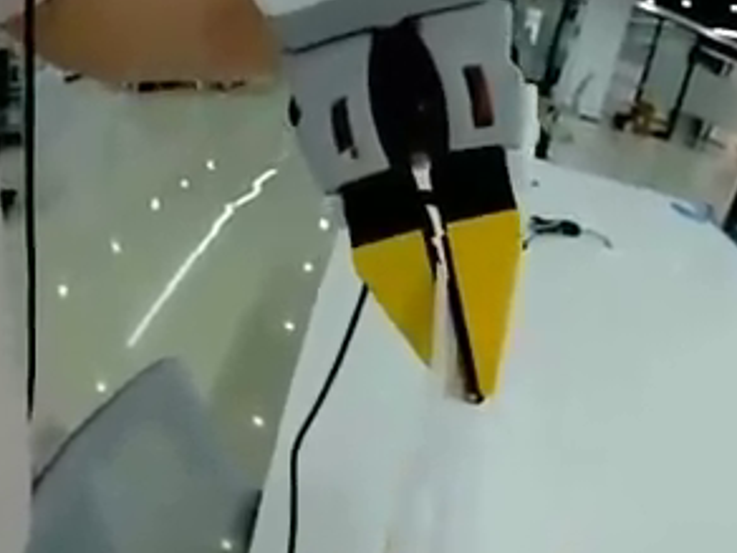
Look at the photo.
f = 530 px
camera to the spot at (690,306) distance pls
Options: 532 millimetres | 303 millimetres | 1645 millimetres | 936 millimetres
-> 936 millimetres
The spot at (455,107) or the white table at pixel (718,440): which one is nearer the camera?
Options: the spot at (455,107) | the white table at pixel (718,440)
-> the spot at (455,107)
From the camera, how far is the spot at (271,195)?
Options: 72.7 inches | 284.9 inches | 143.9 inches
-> 143.9 inches
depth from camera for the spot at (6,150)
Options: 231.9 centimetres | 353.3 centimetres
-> 353.3 centimetres
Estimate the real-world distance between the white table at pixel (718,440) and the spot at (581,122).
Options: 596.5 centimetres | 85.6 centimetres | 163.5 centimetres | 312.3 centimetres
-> 596.5 centimetres
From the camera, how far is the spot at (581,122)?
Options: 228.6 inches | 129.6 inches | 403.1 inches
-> 228.6 inches
